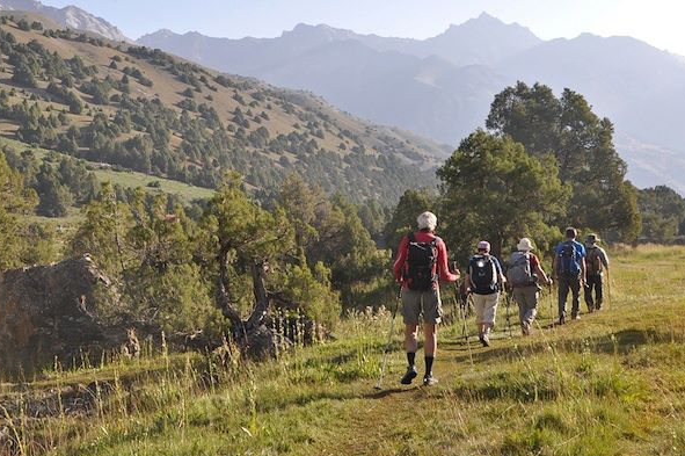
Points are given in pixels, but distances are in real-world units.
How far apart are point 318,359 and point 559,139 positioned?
48.4 meters

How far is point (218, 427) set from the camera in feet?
23.5

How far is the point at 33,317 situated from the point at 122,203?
737 centimetres

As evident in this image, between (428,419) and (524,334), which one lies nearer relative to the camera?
(428,419)

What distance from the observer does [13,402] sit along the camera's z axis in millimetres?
12404

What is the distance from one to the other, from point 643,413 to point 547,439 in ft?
4.58

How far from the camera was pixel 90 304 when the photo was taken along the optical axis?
63.3ft

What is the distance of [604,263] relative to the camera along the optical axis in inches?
586

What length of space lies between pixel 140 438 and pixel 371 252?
46228 millimetres

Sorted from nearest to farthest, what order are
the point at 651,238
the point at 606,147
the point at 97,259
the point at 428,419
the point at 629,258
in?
the point at 428,419 < the point at 97,259 < the point at 629,258 < the point at 606,147 < the point at 651,238

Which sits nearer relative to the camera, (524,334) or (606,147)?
(524,334)

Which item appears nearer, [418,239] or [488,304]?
[418,239]

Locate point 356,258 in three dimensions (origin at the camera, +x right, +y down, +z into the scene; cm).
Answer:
(144, 306, 5130)

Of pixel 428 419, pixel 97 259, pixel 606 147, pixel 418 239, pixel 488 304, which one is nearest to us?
pixel 428 419

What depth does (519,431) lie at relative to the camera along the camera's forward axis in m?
5.53

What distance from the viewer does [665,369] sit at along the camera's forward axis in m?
7.18

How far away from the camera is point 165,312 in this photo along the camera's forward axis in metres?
19.2

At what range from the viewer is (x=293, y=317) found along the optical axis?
1841 centimetres

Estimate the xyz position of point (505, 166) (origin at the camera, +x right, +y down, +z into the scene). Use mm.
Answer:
(8544, -3230, 25744)

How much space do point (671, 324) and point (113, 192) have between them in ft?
75.5

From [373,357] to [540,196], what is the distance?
1986 cm

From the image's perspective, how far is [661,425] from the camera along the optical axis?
5.32m

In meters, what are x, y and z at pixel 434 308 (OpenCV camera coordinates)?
(1.47, 1.27, 8.02)
